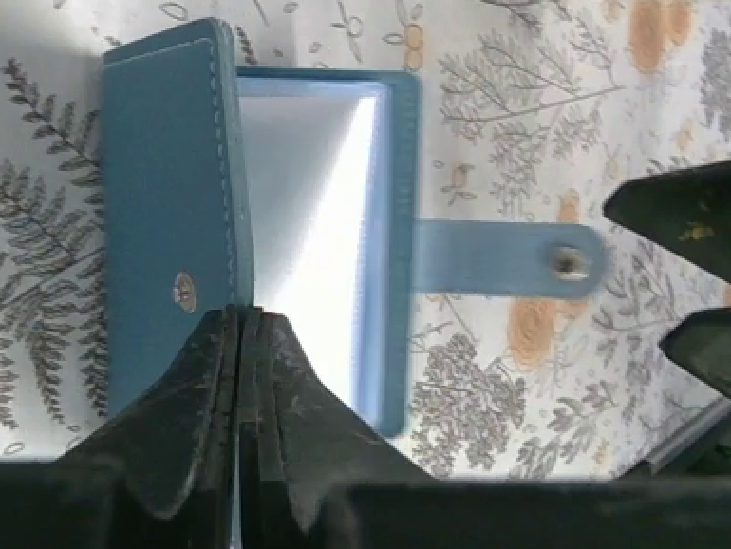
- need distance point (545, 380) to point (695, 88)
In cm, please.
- about 21.2 centimeters
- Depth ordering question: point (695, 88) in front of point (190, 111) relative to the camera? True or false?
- false
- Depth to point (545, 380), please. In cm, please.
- about 39.1 centimeters
